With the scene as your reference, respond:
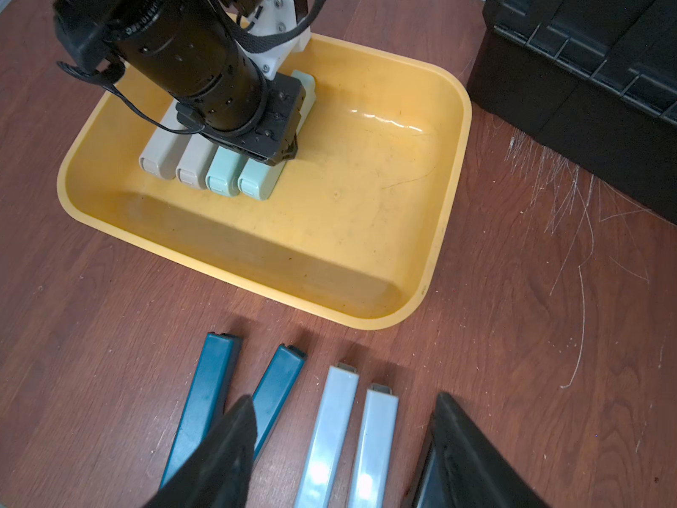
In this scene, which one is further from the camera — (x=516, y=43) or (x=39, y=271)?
(x=39, y=271)

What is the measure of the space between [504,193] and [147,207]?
40.2cm

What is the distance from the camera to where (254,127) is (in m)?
0.241

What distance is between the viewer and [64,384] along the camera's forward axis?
0.287m

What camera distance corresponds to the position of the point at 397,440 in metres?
0.260

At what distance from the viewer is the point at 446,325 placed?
283 mm

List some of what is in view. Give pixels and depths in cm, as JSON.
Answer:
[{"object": "shallow yellow plastic tub", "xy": [450, 183], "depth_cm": 24.0}, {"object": "brown wooden table", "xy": [526, 352], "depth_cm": 27.3}]

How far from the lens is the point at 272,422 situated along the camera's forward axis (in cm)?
24.5

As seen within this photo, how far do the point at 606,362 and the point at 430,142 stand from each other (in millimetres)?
271

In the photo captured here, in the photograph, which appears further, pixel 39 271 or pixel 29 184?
pixel 29 184

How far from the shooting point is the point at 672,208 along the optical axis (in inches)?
10.86

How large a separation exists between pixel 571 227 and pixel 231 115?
0.353 m

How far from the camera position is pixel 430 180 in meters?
0.311

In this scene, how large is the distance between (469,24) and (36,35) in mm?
595

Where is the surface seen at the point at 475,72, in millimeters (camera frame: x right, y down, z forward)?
(153, -189, 310)

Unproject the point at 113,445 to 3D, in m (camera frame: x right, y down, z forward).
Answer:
(-0.207, 0.164, 0.272)

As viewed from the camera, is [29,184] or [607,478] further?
[29,184]

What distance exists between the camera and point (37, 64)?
15.31 inches
